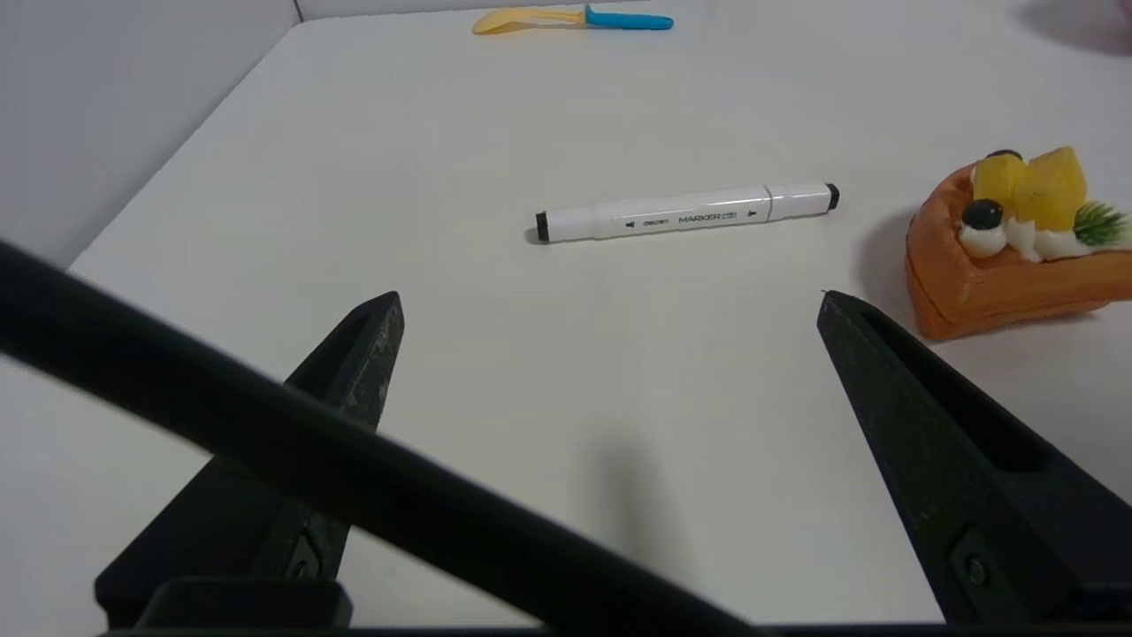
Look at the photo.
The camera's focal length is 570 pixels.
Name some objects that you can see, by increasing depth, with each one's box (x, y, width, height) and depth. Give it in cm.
- orange decorative toy: [906, 147, 226, 192]; 21.2 cm
- white marker pen: [536, 183, 303, 59]; 28.1 cm

